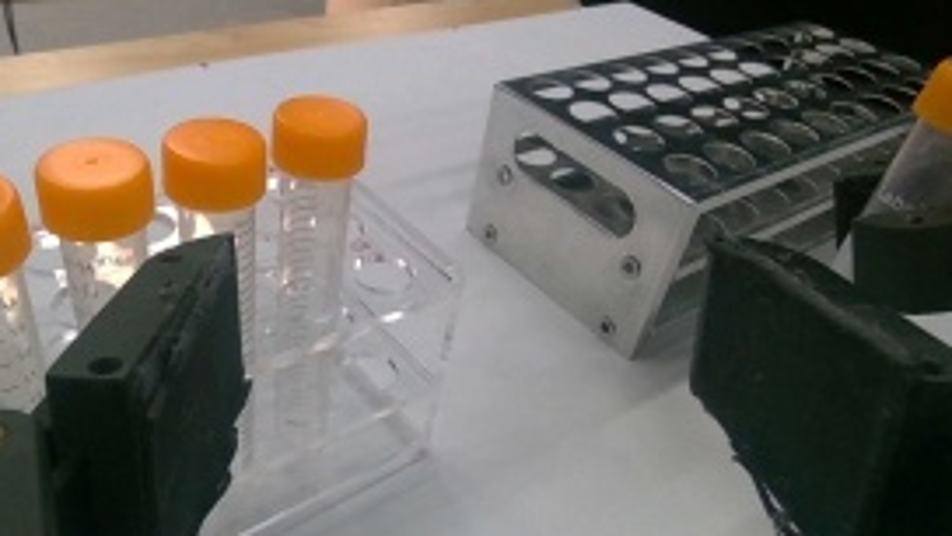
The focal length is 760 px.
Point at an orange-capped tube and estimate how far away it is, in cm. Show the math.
Position in the image: (96, 180)
Opposite edges: (60, 239), (153, 208)
Size in the image = √((153 − 60)² + (239 − 208)²) = 98 px
Real size ≈ 1.7 cm
Depth = focal length × real size ÷ size in the image = 760 × 1.7 ÷ 98 = 13.2 cm
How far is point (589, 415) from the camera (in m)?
0.272
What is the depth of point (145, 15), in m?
2.277
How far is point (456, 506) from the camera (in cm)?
23.5
